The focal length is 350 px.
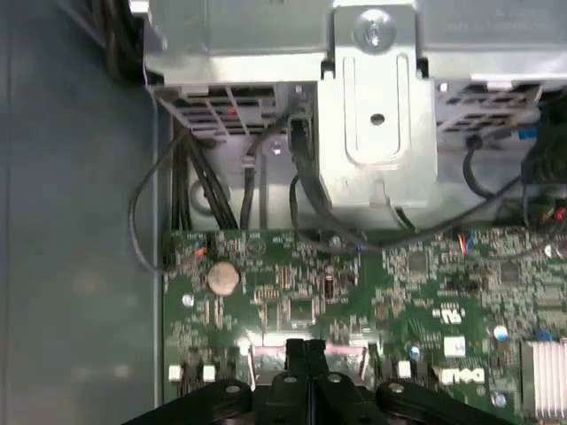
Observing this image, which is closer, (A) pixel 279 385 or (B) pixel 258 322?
(A) pixel 279 385

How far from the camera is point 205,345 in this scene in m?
0.223

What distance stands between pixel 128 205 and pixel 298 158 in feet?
0.308

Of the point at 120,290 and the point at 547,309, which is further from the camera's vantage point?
the point at 547,309

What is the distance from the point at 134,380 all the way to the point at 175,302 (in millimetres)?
51

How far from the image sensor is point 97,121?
15.2 cm

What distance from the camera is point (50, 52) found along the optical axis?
0.394 ft

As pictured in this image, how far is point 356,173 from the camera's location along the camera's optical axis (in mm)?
143

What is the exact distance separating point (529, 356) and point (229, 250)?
196 mm

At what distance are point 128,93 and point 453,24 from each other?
0.520 feet

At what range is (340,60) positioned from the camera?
14.5 cm

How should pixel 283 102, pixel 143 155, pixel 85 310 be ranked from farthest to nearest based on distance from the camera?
1. pixel 143 155
2. pixel 283 102
3. pixel 85 310

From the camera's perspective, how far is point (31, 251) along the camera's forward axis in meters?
0.108

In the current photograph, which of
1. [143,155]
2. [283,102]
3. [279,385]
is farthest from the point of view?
[143,155]

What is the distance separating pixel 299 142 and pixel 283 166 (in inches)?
3.16

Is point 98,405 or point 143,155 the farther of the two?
point 143,155

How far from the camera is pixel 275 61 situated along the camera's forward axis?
0.484 ft

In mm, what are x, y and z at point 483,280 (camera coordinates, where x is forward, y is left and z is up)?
(219, -127, -40)

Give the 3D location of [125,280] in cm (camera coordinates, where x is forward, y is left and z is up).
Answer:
(18.0, 8.0, -3.3)

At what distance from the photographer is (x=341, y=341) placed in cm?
21.9

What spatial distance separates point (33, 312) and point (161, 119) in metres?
0.148

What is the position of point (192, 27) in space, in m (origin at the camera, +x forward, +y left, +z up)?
(0.149, 0.038, 0.081)

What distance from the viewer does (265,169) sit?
240 millimetres
